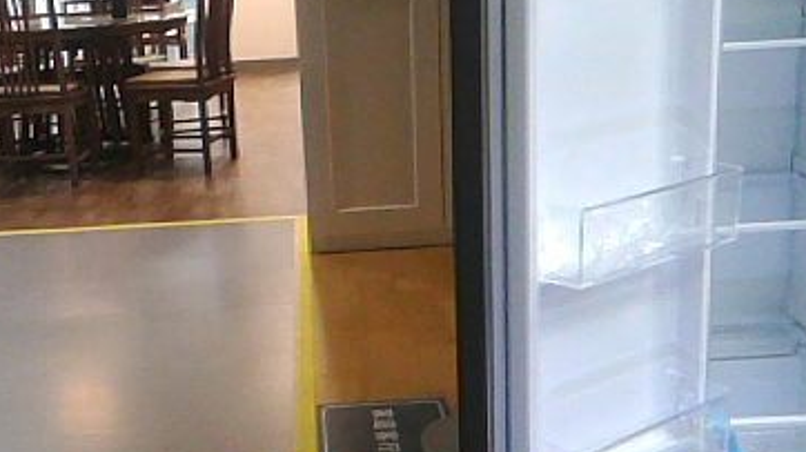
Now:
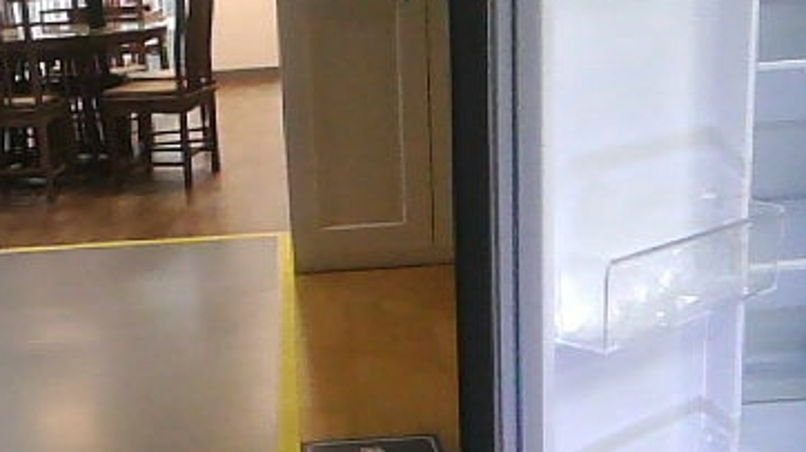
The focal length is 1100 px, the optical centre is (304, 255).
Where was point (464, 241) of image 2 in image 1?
[460, 194]
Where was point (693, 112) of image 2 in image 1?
[664, 84]
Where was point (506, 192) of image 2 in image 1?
[496, 151]
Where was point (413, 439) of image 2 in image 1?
[421, 403]
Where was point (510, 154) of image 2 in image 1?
[500, 118]
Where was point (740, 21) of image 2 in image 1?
[705, 4]
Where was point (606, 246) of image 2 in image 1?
[585, 200]
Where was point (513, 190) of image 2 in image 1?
[502, 149]
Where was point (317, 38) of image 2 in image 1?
[333, 27]
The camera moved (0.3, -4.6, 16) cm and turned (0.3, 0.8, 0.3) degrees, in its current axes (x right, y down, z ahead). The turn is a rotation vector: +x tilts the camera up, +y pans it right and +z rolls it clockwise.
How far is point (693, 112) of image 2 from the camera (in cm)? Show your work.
Match in image 1: (664, 84)
Lens distortion: small
Without the rotation = (664, 84) rotated by (-0.3, -0.8, -0.3) degrees = (646, 89)
Disparity in x = 646 - 693 = -47 px
Pixels from centre = 646 - 304 = 342 px
Depth = (focal length * move right - pixels from centre * move ahead) / disparity = (1100 * 0.3 - 342 * 16) / (-47) = (330 - 5472) / (-47) = -5142 / (-47) = 109.4 cm
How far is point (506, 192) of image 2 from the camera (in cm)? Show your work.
Match in image 1: (496, 151)
Lens distortion: small
Without the rotation = (496, 151) rotated by (-0.3, -0.8, -0.3) degrees = (480, 156)
Disparity in y = 156 - 192 = -36 px
Pixels from centre = 156 - 255 = -99 px
Depth = (focal length * move down - pixels from centre * move ahead) / disparity = (1100 * (-4.6) - (-99) * 16) / (-36) = (-5060 - (-1584)) / (-36) = -3476 / (-36) = 96.6 cm
